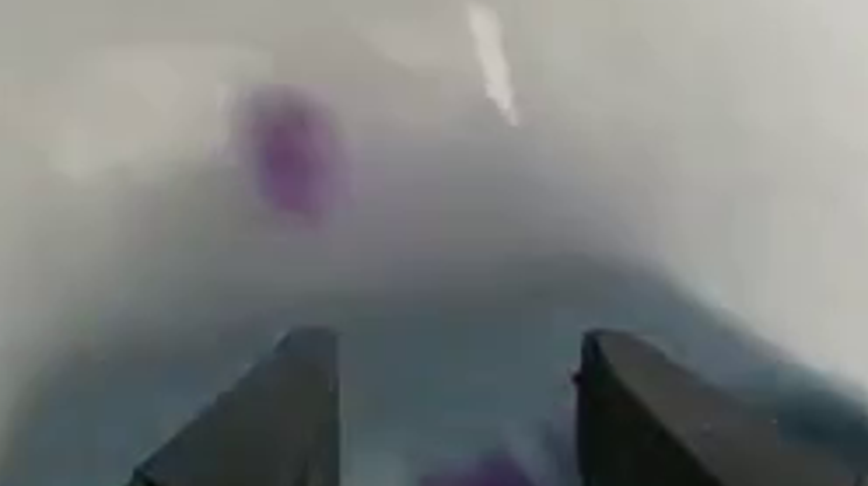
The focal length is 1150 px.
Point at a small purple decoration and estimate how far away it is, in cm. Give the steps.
Pixel: (288, 120)
Endpoints: (275, 87), (314, 218)
Size in pixels = sqrt((314 - 275)^2 + (218 - 87)^2) = 137 px
Real size: about 2.4 cm
Depth = focal length * real size / size in pixels = 1150 * 2.4 / 137 = 20.1 cm
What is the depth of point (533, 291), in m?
0.216
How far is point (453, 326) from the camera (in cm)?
21.5
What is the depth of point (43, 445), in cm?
20.9
